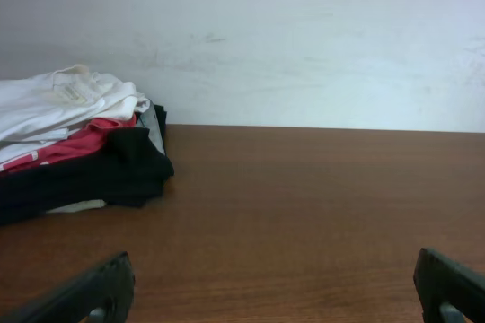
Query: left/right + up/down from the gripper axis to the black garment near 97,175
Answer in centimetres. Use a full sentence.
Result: In the gripper frame, pointing the fingers straight at the black garment near 97,175 calls for a shift of 22.7 cm left and 10.4 cm down.
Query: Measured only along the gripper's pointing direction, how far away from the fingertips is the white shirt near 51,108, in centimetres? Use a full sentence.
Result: The remaining forward travel before the fingers are even with the white shirt near 51,108 is 29.6 cm.
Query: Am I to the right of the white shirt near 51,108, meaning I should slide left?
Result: Yep.
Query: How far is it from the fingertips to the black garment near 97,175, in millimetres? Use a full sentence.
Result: Measured at the fingertips, my distance to the black garment near 97,175 is 353 mm.
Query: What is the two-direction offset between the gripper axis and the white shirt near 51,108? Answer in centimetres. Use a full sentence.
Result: To line the gripper up with the white shirt near 51,108 in its own frame, it should move 29.3 cm left and 2.9 cm down.
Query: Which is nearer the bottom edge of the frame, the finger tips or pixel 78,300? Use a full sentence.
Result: Pixel 78,300 is closer to the bottom edge than the finger tips.
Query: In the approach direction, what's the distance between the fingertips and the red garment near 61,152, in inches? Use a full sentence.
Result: Looking down the gripper's axis, the fingertips are behind the red garment near 61,152 by 10.7 in.
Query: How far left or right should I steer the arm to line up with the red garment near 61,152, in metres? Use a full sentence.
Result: Relative to the jaws, the side-to-side position of the red garment near 61,152 is 0.281 m left.
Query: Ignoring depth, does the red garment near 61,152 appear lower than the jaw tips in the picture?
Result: Nope.
